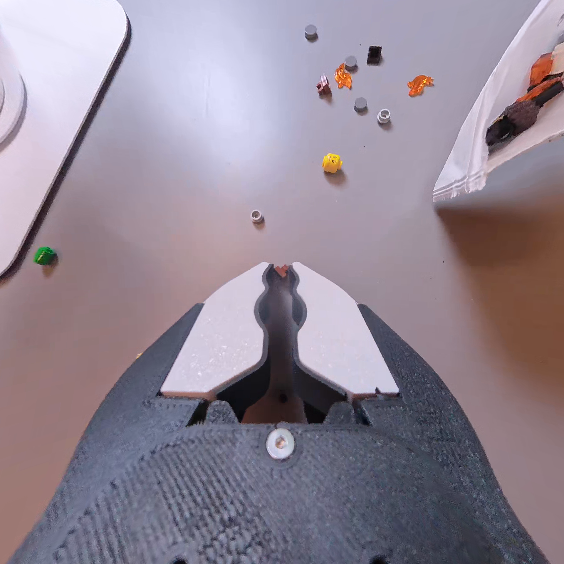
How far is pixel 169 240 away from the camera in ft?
0.509

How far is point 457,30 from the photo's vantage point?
155 millimetres

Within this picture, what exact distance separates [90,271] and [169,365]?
0.429 ft

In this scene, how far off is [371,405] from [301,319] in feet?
0.131

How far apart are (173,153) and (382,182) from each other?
140 millimetres

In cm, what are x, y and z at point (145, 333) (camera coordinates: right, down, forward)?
(-8.6, 3.3, 15.0)

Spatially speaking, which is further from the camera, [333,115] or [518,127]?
[333,115]

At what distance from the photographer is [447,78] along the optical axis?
15.2 cm

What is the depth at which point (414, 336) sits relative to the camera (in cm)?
13.8

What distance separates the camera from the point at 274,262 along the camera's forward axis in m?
0.149

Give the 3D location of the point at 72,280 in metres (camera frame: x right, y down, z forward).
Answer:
(-0.139, -0.001, 0.157)

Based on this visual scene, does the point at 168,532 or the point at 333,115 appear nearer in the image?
the point at 168,532

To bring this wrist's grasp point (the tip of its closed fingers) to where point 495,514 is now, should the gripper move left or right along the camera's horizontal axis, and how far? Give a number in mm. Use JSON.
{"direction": "right", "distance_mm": 40}

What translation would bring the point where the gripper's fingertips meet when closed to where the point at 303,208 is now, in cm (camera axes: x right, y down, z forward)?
(1.4, -3.8, 0.7)

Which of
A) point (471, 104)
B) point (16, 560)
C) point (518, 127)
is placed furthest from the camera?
point (471, 104)

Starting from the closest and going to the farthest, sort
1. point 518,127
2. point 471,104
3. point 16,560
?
point 16,560, point 518,127, point 471,104

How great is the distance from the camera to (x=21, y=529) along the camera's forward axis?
0.142 meters

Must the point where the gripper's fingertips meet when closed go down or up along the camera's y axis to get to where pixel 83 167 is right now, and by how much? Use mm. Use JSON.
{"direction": "up", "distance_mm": 70}

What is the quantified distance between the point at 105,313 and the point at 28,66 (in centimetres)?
19.1

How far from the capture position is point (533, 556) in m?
0.040

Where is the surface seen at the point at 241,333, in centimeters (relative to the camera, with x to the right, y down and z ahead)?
(-1.4, 1.8, 8.2)

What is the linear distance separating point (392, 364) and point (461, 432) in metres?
0.021

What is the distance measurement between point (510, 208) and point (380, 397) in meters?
0.154

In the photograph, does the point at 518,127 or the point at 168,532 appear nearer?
the point at 168,532

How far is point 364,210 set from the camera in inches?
5.83

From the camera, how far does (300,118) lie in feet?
0.516

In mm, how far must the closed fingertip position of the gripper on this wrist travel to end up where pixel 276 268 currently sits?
4
